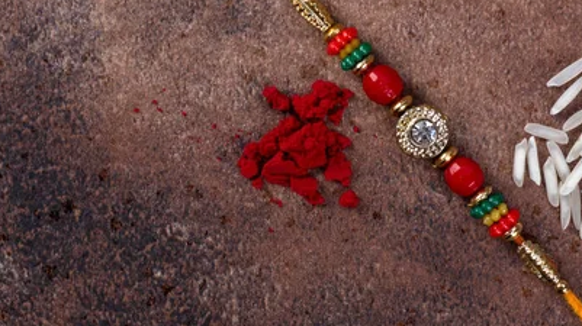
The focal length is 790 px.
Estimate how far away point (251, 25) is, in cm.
14.0
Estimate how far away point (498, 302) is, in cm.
14.1
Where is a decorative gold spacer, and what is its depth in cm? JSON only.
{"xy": [540, 264], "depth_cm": 13.6}
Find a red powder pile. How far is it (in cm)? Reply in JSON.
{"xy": [302, 144], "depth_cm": 13.5}
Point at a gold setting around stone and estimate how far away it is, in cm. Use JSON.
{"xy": [411, 126], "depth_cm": 13.6}
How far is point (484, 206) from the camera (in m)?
0.14
